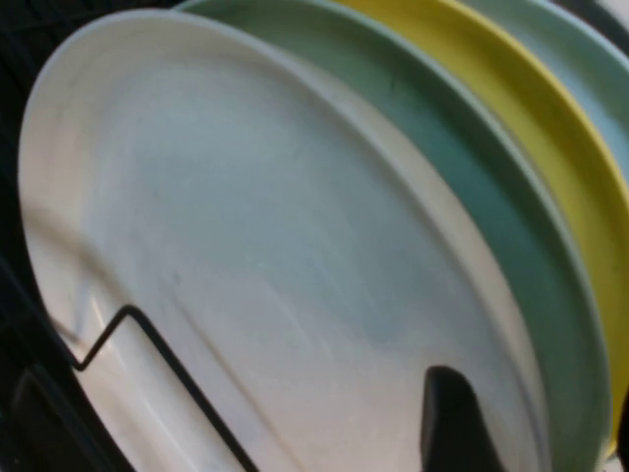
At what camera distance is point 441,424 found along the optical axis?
0.295 feet

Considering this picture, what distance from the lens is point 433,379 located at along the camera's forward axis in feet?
0.356
